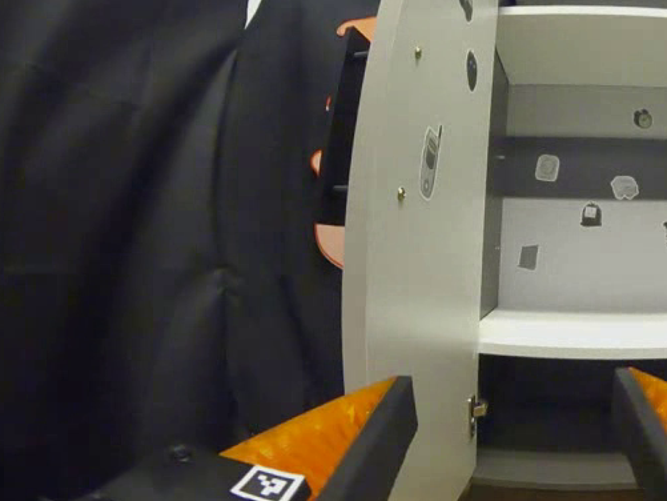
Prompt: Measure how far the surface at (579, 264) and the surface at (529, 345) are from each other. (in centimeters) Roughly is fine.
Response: 37cm

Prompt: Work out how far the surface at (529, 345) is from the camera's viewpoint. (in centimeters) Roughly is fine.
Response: Close to 41cm.

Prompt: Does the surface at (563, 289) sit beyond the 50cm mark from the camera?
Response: Yep.

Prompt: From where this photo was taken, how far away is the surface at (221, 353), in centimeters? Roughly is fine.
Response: Approximately 113cm.

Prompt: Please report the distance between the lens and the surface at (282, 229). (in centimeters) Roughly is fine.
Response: Roughly 120cm.

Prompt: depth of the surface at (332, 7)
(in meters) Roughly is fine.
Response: 1.14m.

